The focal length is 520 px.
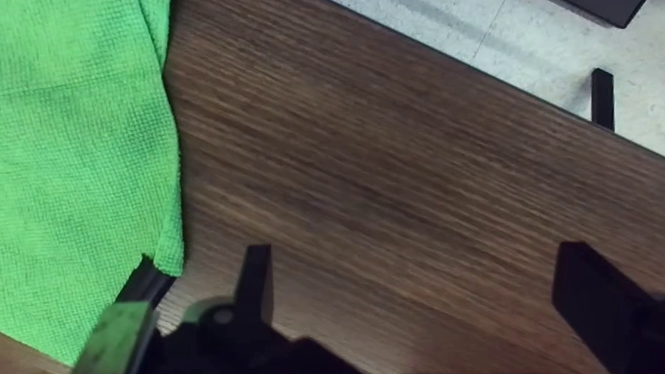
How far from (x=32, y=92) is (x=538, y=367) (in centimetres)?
27.1

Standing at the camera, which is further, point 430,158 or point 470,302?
point 470,302

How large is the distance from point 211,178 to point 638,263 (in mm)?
202

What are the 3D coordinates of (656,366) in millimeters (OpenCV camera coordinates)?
(56, 31, 90)

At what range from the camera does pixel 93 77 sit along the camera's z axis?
220 mm

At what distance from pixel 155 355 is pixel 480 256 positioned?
0.18 m

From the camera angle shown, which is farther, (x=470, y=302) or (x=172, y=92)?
(x=470, y=302)

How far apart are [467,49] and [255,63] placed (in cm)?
73.8

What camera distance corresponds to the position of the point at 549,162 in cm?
22.8

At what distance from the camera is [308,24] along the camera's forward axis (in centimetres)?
21.8

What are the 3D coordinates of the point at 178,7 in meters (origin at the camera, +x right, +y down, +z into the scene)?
(-0.064, -0.075, 0.220)

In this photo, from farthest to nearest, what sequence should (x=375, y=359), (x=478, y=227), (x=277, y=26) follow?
(x=375, y=359)
(x=478, y=227)
(x=277, y=26)

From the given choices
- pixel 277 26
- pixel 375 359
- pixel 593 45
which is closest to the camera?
pixel 277 26

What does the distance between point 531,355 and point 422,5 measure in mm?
725

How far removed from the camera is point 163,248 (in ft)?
0.81

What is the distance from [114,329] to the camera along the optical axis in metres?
0.10

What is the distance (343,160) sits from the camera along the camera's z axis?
23.7 centimetres

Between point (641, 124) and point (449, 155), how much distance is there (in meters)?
0.83

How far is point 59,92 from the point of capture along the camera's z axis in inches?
8.74

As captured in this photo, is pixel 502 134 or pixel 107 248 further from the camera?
pixel 107 248

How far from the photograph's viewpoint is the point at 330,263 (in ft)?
0.85

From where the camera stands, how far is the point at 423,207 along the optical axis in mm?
243

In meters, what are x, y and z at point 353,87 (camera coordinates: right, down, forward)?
(0.009, -0.043, 0.225)
